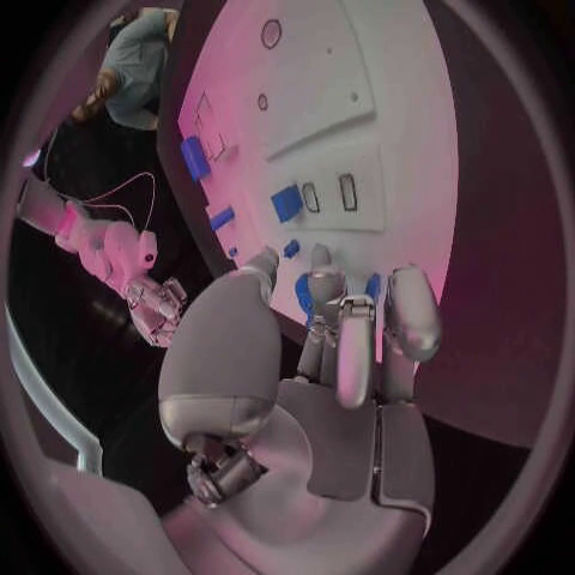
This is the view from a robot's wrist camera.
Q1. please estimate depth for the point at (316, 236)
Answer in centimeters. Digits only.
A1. 16.6

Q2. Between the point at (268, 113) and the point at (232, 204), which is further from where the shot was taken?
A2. point at (232, 204)

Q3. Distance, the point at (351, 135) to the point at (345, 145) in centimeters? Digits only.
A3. 0.8

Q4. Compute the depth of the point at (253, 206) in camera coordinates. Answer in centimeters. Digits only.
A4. 20.0

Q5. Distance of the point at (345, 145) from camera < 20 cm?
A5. yes

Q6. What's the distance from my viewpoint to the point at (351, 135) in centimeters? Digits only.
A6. 9.1

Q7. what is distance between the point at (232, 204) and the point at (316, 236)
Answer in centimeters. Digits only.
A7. 14.2

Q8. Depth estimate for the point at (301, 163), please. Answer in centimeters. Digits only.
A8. 12.5

